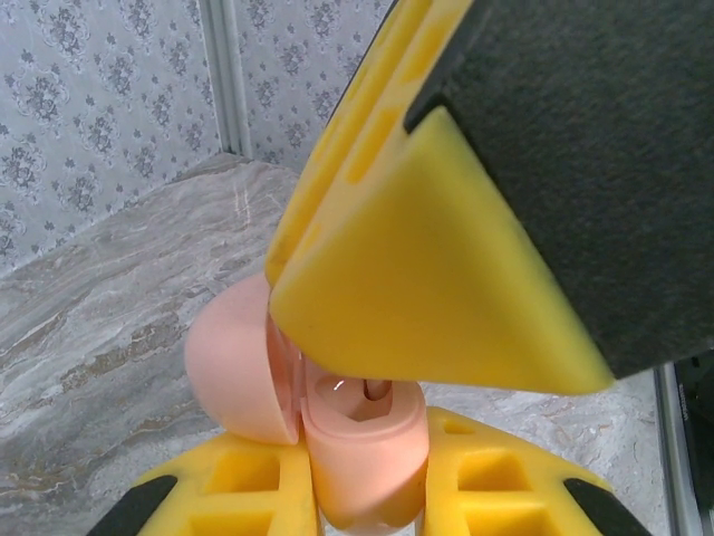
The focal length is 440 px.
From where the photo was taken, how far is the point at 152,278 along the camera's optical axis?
1.712ft

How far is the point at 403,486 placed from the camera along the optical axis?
0.214ft

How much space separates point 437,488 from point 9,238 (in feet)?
2.129

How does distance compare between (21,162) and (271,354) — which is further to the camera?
(21,162)

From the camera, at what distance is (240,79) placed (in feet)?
2.561

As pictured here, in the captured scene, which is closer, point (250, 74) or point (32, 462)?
point (32, 462)

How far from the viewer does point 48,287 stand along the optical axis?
502mm

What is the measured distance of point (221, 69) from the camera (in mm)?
761

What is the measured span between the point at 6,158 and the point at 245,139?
412mm

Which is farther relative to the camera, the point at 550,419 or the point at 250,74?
the point at 250,74

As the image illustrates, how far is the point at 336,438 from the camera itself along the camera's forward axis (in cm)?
6.3

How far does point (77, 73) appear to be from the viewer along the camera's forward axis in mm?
551

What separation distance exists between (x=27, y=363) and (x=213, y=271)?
8.03 inches

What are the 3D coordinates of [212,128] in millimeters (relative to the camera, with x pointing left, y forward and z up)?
(277, 804, 258)

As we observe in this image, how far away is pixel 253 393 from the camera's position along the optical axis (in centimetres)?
6.1

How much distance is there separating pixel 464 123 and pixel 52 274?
61.6 cm

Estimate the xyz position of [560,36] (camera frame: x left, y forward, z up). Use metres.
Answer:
(-0.014, 0.032, 0.017)

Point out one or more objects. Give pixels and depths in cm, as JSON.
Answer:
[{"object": "case", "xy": [363, 441], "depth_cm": 6.2}]
